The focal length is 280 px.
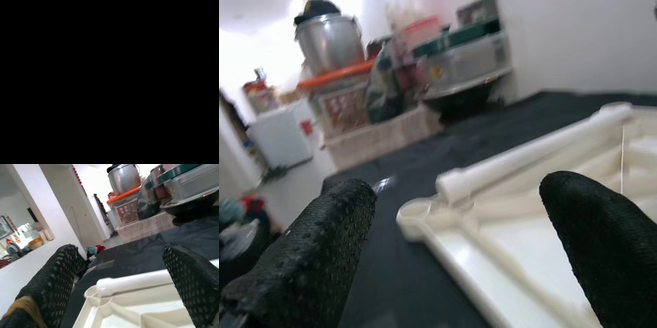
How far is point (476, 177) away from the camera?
1.323 feet

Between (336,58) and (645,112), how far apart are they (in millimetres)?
1126

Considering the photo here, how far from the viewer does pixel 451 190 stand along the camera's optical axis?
15.24 inches

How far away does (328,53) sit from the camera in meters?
1.175

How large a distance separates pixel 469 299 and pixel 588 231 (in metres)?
0.240

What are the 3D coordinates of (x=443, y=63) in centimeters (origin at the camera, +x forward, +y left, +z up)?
(99.5, -2.1, 37.1)

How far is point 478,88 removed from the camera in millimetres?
1015

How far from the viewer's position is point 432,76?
1.112 m

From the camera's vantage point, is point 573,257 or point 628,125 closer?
point 573,257

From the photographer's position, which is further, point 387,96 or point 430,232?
point 387,96

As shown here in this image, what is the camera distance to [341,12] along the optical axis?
1.189 metres

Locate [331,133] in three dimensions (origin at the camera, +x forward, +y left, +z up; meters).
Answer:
(1.223, 0.470, 0.143)

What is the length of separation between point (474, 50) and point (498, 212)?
2.497 ft

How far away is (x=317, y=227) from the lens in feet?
0.218

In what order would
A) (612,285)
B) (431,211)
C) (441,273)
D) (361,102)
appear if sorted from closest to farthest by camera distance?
(612,285) → (441,273) → (431,211) → (361,102)

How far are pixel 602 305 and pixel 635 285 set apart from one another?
0.046 feet

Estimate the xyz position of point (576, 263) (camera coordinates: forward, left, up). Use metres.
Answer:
(0.082, -0.042, -0.029)

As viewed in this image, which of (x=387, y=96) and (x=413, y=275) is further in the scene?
(x=387, y=96)

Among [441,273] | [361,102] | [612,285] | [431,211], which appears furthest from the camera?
[361,102]

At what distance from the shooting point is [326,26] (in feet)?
3.745

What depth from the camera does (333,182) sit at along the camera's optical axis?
725 mm

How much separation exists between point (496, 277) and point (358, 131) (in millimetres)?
1081

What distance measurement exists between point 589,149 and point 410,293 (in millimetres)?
366
